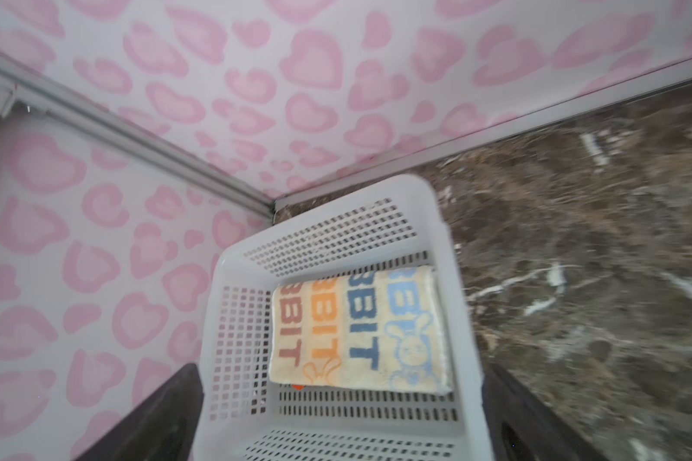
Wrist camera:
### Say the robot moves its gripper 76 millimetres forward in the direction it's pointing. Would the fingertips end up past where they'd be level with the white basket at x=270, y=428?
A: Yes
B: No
B: No

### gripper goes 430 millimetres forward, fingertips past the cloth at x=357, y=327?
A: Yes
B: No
A: Yes

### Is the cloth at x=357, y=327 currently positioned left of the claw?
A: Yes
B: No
B: No

